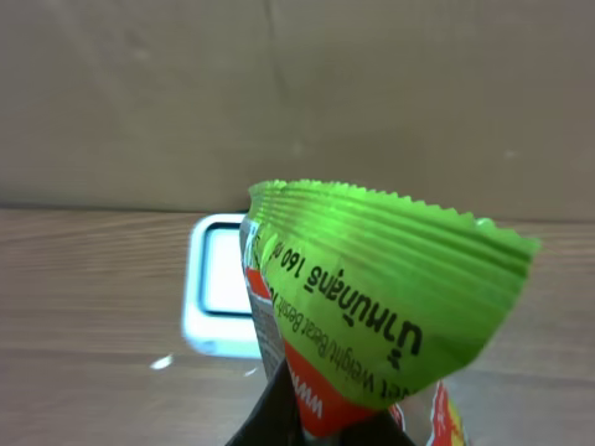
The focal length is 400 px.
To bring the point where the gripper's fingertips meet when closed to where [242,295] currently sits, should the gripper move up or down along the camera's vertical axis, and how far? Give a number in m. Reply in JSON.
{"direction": "down", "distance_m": 0.030}

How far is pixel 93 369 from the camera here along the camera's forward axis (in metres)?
0.417

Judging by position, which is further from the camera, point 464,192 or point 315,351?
point 464,192

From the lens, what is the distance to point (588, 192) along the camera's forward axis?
393mm

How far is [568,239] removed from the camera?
42.0 centimetres

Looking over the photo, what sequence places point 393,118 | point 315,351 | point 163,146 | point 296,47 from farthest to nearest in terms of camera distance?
point 163,146
point 393,118
point 296,47
point 315,351

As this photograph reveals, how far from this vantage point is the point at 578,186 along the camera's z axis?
1.261 feet

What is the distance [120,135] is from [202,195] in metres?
0.111

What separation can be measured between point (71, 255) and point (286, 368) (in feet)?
1.579

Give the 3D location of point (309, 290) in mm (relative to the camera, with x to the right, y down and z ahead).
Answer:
(2, 13, 76)

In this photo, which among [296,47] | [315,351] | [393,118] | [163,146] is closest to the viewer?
[315,351]

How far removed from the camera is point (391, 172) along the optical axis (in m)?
0.397

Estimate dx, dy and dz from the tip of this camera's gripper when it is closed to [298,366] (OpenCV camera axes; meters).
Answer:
(-0.005, -0.009, -0.023)

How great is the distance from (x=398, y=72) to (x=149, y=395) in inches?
14.55

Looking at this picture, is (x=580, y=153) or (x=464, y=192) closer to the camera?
(x=580, y=153)

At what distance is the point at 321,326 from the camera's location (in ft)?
0.233

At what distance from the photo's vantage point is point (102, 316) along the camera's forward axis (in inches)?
17.44

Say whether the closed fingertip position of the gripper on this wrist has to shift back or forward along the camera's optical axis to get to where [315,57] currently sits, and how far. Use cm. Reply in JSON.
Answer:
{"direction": "forward", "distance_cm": 19.1}

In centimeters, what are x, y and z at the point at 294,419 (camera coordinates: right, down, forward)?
(0.0, 3.0, 6.2)

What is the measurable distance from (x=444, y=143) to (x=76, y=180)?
1.303 ft

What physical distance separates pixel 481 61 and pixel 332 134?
0.133 metres

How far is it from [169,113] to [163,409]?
276 millimetres

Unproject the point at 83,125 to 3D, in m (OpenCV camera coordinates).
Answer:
(-0.196, -0.090, 0.380)

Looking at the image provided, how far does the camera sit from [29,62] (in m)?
0.318

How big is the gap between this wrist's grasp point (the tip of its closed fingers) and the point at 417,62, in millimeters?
249

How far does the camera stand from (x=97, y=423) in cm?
39.2

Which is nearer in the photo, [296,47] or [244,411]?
[296,47]
